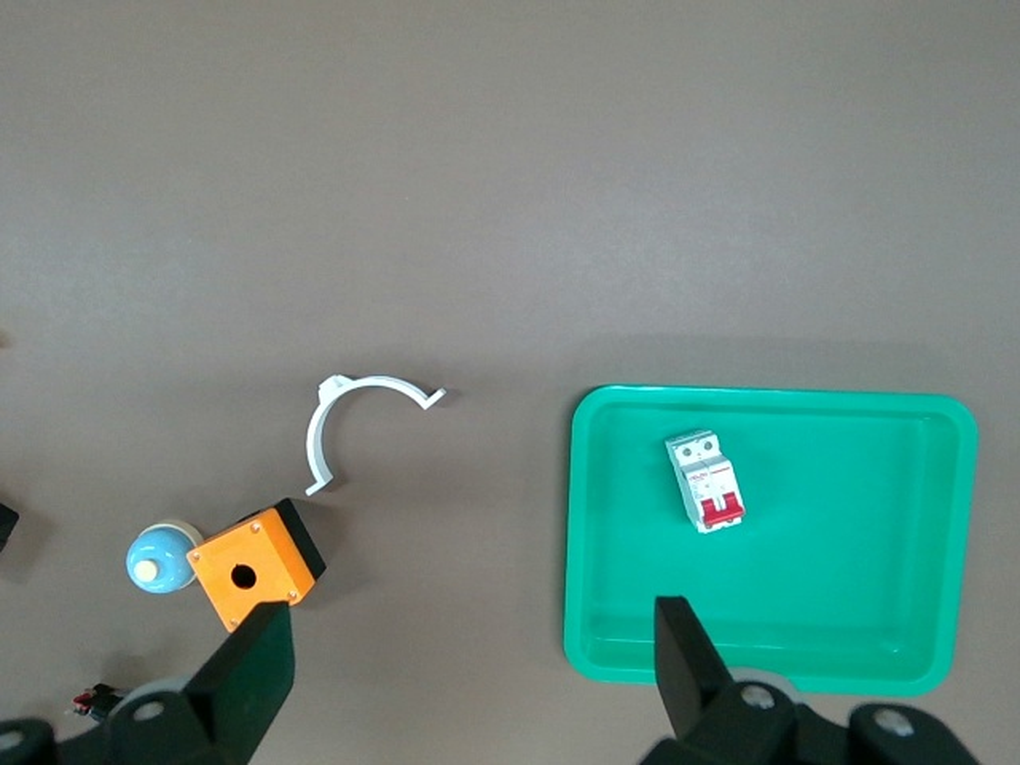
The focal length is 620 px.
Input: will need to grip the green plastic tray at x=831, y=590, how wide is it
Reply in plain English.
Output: 336 mm or so.
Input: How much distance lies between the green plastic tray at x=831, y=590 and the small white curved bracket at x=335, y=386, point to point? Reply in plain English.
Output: 478 mm
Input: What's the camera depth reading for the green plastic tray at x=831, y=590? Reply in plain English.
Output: 550 mm or so.
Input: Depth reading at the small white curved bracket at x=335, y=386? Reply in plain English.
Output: Roughly 538 mm.
